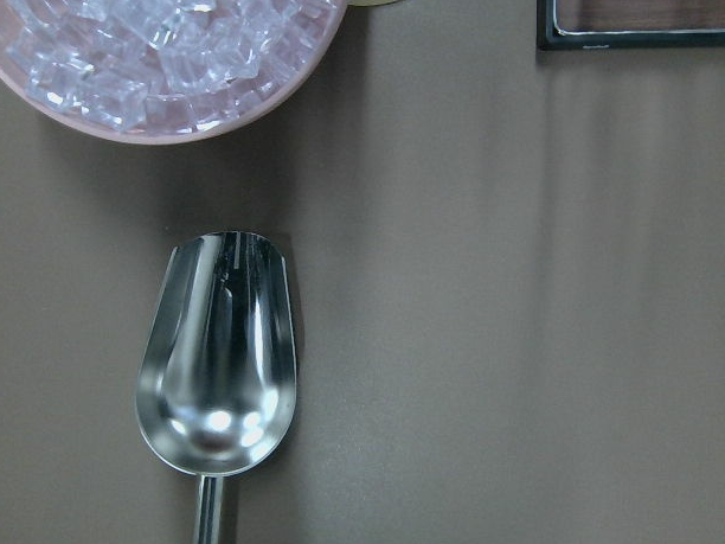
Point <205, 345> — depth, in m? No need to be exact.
approx. 0.34 m
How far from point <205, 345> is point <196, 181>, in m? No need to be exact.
approx. 0.11 m
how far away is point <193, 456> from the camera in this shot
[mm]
approx. 332 mm
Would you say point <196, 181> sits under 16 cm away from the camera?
nope
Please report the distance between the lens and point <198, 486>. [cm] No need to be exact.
approx. 38 cm
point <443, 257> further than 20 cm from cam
yep
